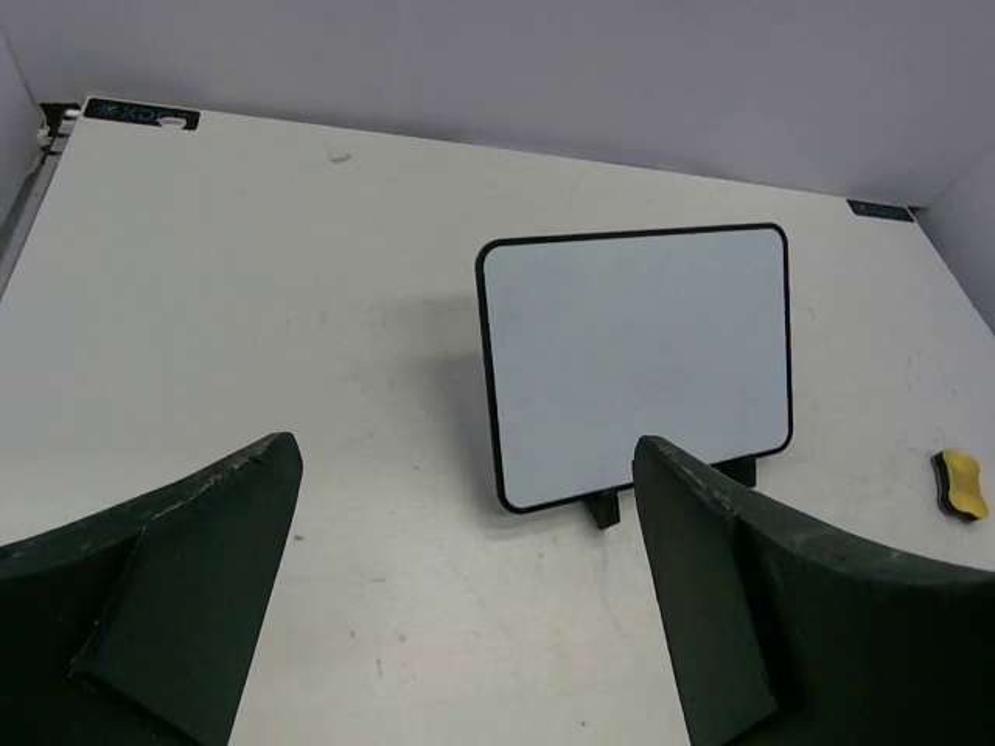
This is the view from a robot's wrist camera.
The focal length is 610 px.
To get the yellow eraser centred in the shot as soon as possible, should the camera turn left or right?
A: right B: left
A: right
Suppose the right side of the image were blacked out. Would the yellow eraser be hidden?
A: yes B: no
A: yes
